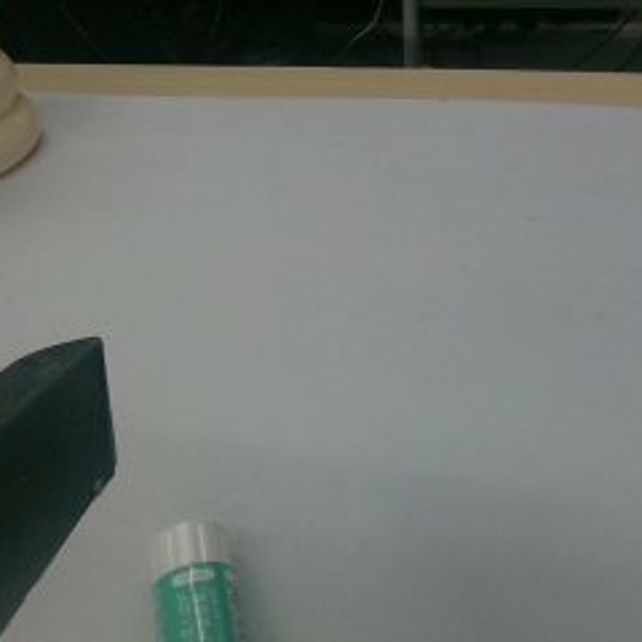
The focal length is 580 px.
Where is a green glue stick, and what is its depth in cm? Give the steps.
Position in the image: (193, 584)
Endpoints: (153, 586), (233, 580)
Span in the image = sqrt((233 - 153)**2 + (586 - 580)**2) = 80 px
Real span ~ 2.4 cm
Distance = focal length * real span / span in the image = 580 * 2.4 / 80 = 17.4 cm
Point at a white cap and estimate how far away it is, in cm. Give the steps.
Position in the image: (188, 541)
Endpoints: (151, 555), (226, 538)
Span in the image = sqrt((226 - 151)**2 + (555 - 538)**2) = 77 px
Real span ~ 2.4 cm
Distance = focal length * real span / span in the image = 580 * 2.4 / 77 = 18.1 cm
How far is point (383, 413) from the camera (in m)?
0.232
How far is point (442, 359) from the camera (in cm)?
24.7
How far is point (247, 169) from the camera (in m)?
0.362
